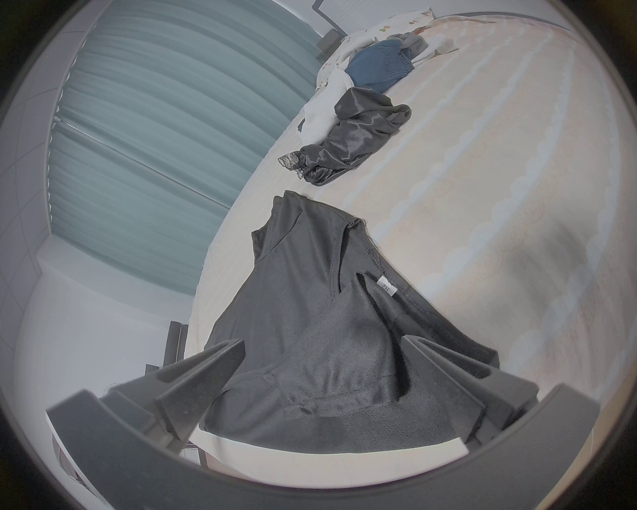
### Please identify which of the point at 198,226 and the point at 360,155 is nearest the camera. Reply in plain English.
The point at 360,155, it seems.

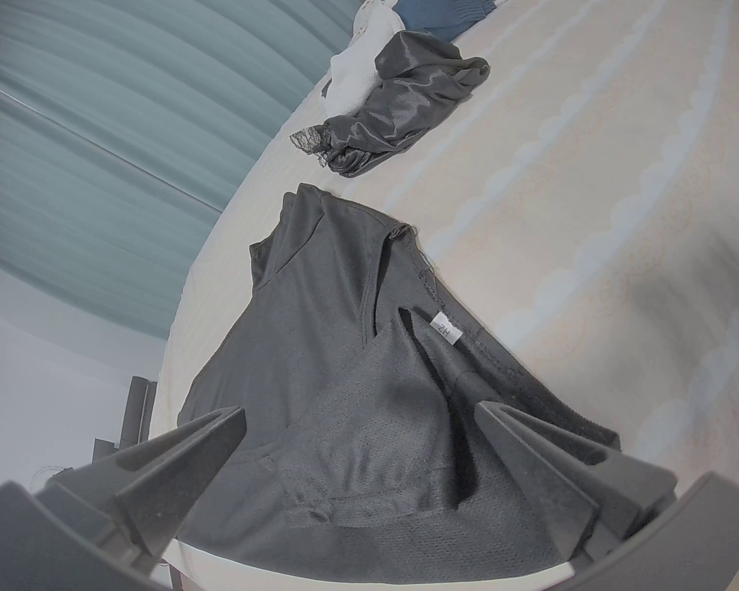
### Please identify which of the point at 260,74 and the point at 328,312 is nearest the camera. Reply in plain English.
The point at 328,312, it seems.

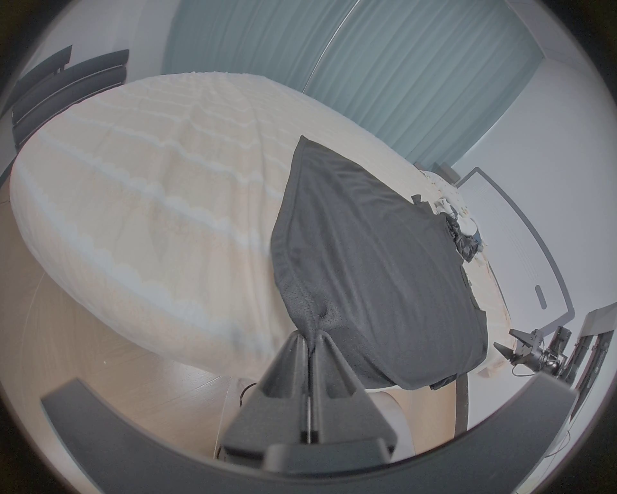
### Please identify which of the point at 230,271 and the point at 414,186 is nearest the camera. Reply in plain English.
The point at 230,271, it seems.

